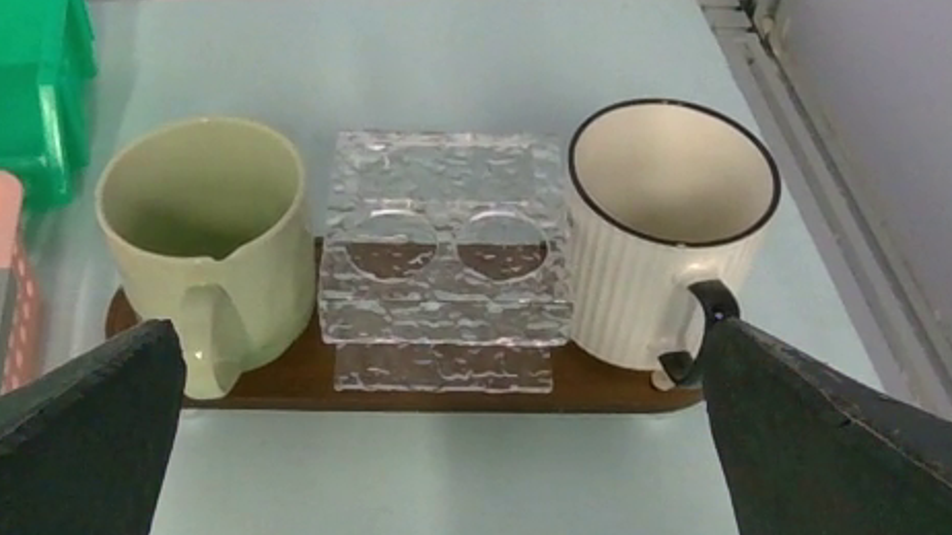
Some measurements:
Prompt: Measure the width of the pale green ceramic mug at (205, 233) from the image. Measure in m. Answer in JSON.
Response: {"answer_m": 0.081}

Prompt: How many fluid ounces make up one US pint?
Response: 16 fluid ounces

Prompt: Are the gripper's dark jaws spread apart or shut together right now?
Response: Spread apart

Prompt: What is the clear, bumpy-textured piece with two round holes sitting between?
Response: Two mugs

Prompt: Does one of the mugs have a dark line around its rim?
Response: Yes, the cream-coloured mug has a dark rim.

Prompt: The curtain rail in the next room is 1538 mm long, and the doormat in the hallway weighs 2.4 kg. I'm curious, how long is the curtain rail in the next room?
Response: 1538 mm

